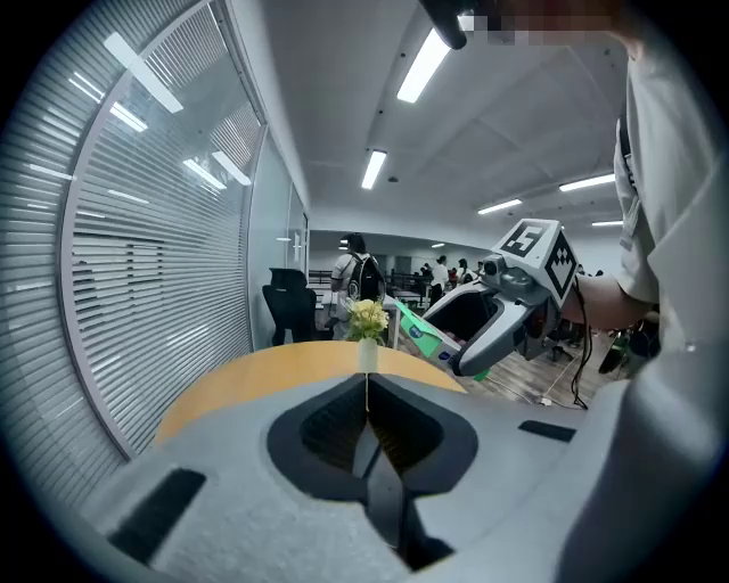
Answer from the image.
Question: Please give distance of the spot at pixel (306, 326) from the spot at pixel (416, 330). (Unit: m) Roughly is fine.
Answer: 1.4 m

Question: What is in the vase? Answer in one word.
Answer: Flowers

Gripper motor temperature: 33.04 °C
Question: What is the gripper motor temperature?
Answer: The gripper motor temperature is 33.04 °C.

Question: Find the depth of the spot at pixel (337, 215). (Unit: m) Roughly is fine.
Answer: 4.2 m

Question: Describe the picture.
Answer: A fisheye view from a gripper shows a round table with a small vase of flowers, a second gripper holding a green and white item, and people in an office-like room behind.

Question: How do the spot at pixel (366, 362) and the spot at pixel (416, 330) compare, which is closer to the camera?
Answer: The spot at pixel (416, 330)

Question: depth from camera for the spot at pixel (327, 136)
(Unit: m) Roughly is fine.
Answer: 2.4 m

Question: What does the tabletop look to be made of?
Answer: The tabletop looks like it is made of wood.

